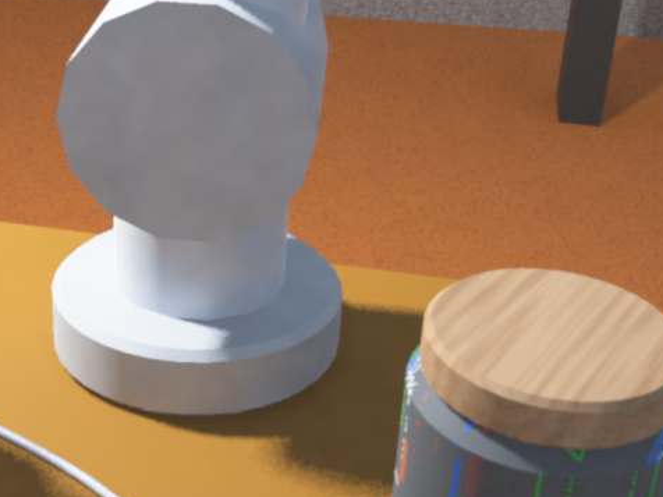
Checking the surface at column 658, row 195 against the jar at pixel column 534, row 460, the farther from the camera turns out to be the surface at column 658, row 195.
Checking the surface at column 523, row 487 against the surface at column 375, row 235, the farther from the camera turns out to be the surface at column 375, row 235.
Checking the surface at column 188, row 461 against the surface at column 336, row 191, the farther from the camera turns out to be the surface at column 336, row 191.
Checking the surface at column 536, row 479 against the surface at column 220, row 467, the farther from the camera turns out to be the surface at column 220, row 467.
